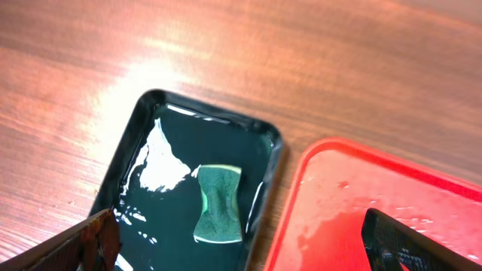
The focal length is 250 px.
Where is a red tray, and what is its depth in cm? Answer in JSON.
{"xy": [352, 179], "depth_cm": 31.9}
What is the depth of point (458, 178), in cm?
32.3
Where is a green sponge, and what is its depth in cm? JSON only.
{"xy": [218, 226], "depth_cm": 27.8}
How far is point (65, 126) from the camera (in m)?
0.335
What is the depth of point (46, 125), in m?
0.336
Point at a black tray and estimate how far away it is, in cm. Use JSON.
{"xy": [213, 135], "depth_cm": 33.0}
